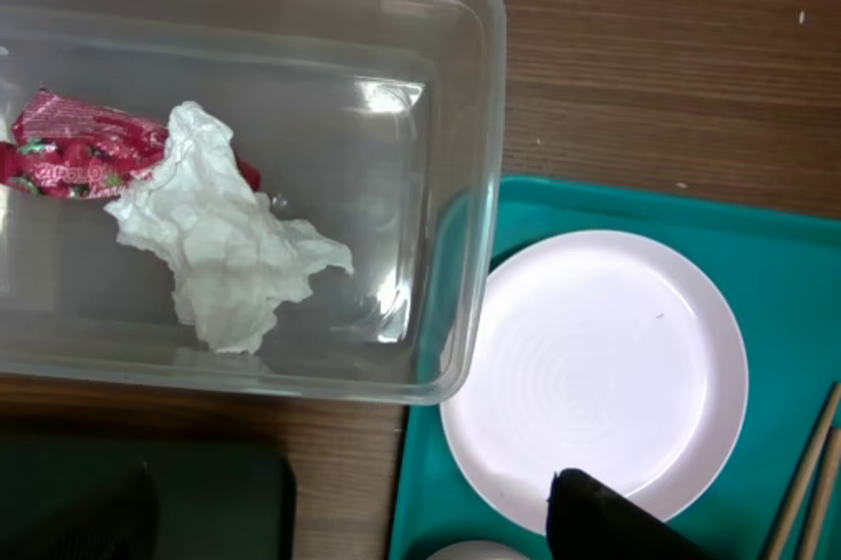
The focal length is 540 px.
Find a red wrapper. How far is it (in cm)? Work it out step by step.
Location: (86, 148)
Edge pixels: (66, 197), (92, 104)
Size in pixels = sqrt((92 - 66)^2 + (197 - 104)^2) = 97 px
Actual size ≈ 5.1 cm
Distance = focal length * actual size / size in pixels = 540 * 5.1 / 97 = 28.4 cm
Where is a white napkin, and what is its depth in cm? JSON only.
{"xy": [242, 255], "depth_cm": 28.4}
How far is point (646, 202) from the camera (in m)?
0.324
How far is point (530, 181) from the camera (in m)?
0.317
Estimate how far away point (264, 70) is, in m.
0.318
